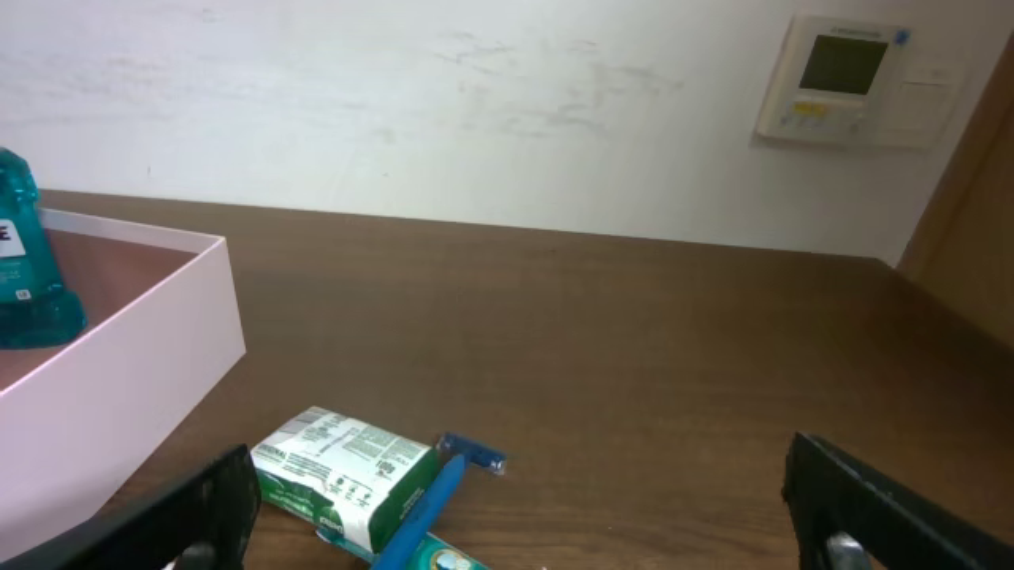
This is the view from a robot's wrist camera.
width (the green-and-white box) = 5.3 cm
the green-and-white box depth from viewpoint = 24.7 cm
